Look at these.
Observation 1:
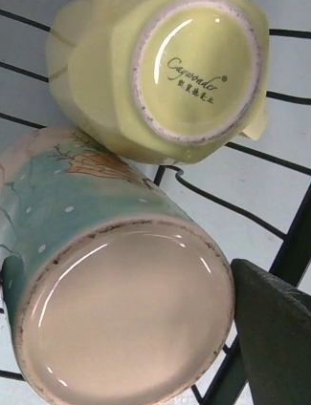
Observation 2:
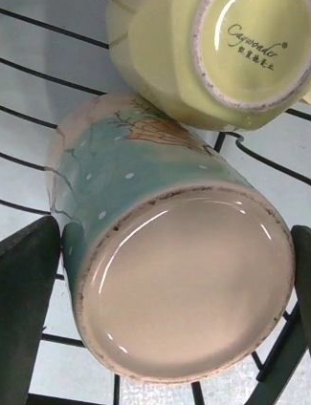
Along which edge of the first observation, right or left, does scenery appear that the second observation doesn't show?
Right.
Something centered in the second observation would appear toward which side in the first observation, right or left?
Left.
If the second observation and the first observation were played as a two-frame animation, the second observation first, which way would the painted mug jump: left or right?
Left.
